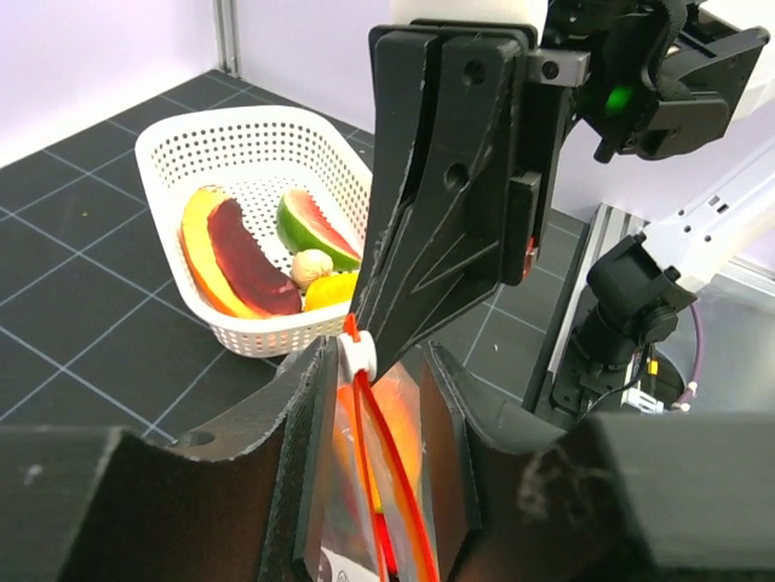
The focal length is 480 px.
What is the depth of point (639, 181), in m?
0.714
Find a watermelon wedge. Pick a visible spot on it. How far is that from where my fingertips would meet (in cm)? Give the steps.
Where the fingertips would meet: pixel (377, 351), depth: about 14.9 cm
Watermelon wedge: pixel (305, 229), depth: about 54.4 cm
Forward = object depth - fingertip depth = 54.4 - 14.9 = 39.5 cm
Right of the fingertips: about -9.1 cm
Down from the fingertips: about -9.1 cm
Total distance = sqrt(forward^2 + right^2 + down^2) = sqrt(39.5^2 + (-9.1)^2 + (-9.1)^2) = 41.5 cm
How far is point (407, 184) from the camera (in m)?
0.171
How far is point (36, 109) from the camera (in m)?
0.625
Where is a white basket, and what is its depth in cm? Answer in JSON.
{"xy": [259, 152], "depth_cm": 65.2}
